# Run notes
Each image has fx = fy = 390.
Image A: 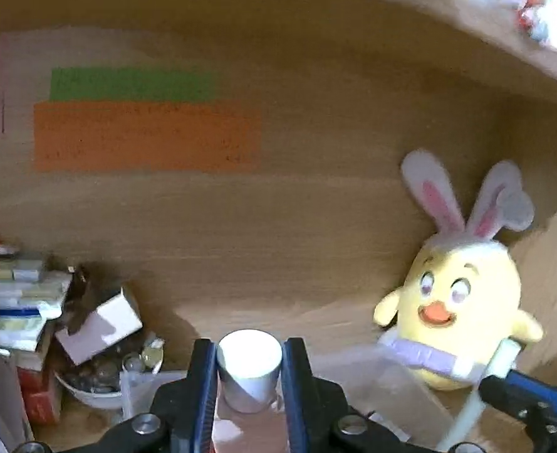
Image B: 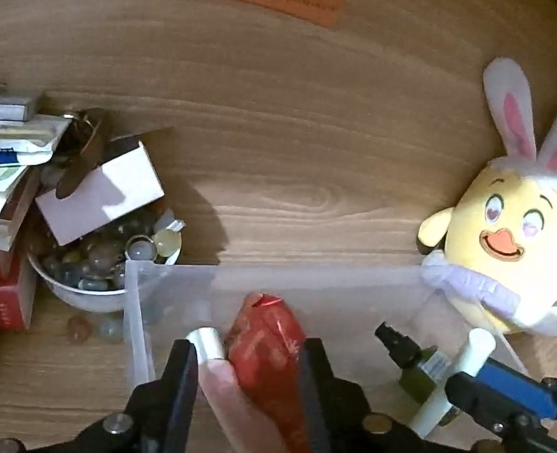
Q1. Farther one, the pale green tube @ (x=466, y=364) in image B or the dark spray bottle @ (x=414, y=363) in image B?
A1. the dark spray bottle

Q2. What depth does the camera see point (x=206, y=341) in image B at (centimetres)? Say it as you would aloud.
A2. twenty-three centimetres

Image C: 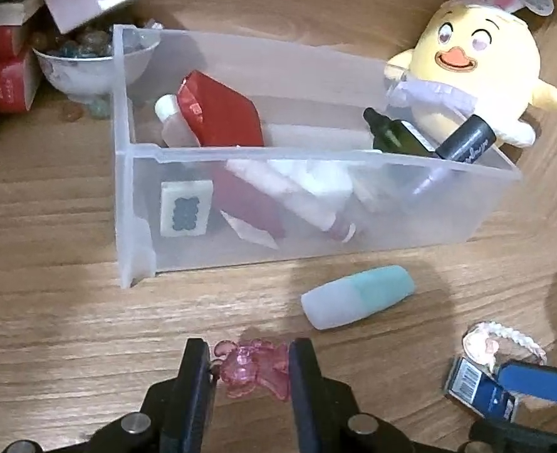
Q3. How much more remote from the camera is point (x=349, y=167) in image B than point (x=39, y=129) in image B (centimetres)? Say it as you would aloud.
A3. eighteen centimetres

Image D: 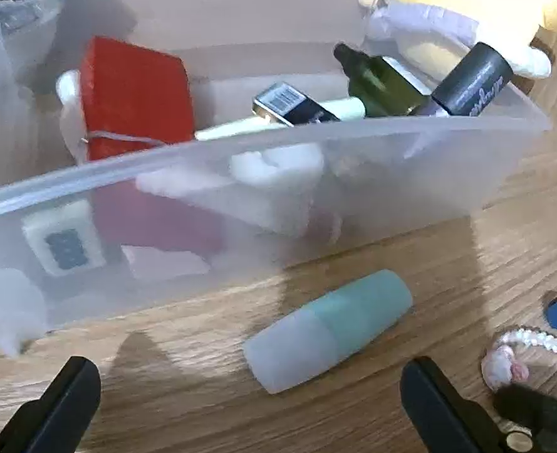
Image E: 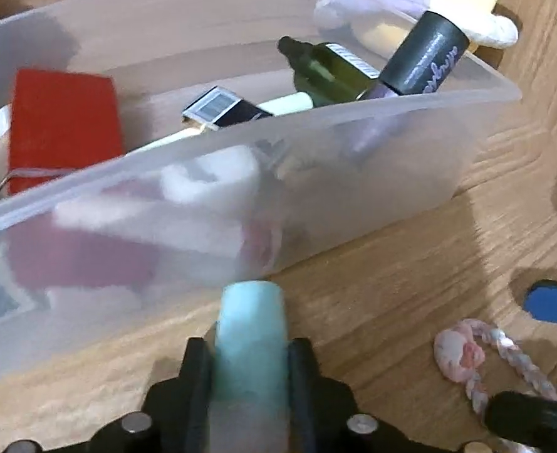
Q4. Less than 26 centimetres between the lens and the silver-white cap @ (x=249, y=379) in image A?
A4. yes

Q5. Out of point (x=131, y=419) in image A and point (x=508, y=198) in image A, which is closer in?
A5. point (x=131, y=419) in image A

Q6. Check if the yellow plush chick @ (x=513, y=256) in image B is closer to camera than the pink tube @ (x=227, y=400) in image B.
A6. no

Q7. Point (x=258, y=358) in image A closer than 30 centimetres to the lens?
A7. yes

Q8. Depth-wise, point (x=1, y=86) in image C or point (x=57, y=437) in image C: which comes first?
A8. point (x=57, y=437) in image C

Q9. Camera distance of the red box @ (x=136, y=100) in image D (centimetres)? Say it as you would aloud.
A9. seventeen centimetres

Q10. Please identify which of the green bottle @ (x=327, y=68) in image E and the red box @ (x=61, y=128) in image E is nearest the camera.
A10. the red box

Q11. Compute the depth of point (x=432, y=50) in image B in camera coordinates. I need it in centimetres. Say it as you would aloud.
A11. thirty centimetres

